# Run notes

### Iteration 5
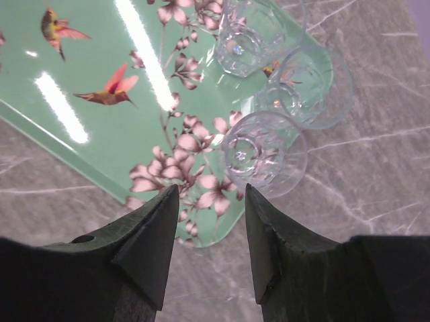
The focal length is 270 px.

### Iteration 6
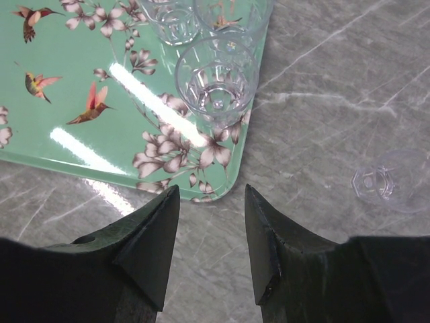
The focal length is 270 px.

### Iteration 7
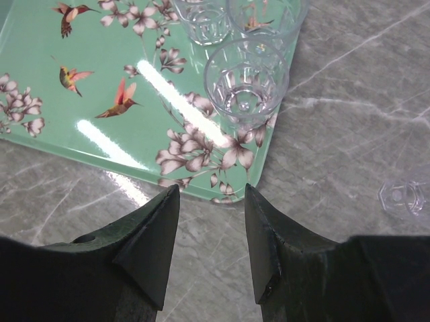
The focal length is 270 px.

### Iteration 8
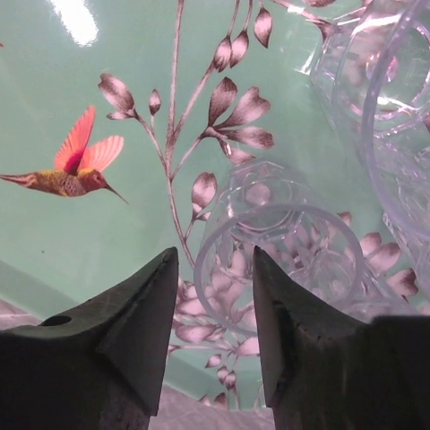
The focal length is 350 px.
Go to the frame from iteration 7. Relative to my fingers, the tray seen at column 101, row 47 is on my left.
